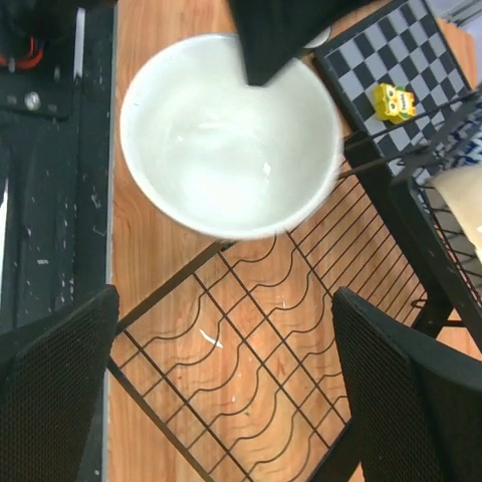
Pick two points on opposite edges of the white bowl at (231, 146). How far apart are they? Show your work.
Real span: about 11.3 cm
Edges: (125, 97), (333, 179)
Span in the image = sqrt((333 - 125)^2 + (179 - 97)^2) = 224 px
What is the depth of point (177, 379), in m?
0.446
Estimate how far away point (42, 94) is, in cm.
41.0
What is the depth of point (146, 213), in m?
0.454
